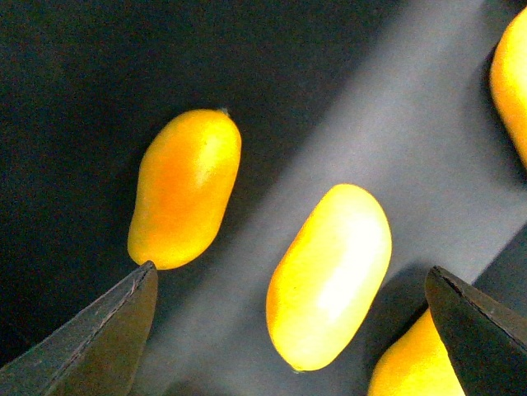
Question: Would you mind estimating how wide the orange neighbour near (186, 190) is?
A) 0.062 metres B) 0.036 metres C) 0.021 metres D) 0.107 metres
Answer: A

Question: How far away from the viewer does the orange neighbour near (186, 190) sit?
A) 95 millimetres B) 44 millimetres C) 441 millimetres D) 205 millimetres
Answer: D

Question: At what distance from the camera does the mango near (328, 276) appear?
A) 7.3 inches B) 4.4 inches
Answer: A

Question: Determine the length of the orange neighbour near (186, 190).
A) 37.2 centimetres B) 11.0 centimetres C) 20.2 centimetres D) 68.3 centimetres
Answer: B

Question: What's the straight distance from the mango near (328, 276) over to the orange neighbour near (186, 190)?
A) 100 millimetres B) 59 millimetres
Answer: A

